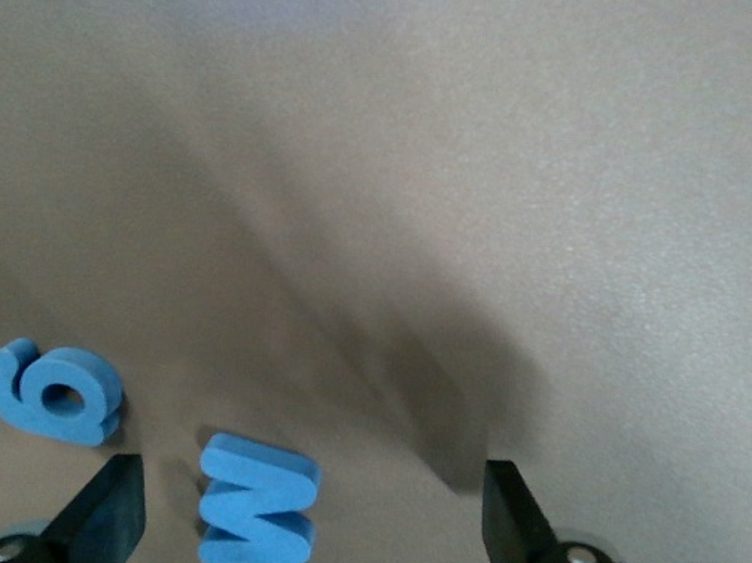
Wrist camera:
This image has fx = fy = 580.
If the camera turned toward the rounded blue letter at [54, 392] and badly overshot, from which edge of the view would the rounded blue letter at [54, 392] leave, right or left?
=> right
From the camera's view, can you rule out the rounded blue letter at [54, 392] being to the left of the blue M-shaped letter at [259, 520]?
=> no
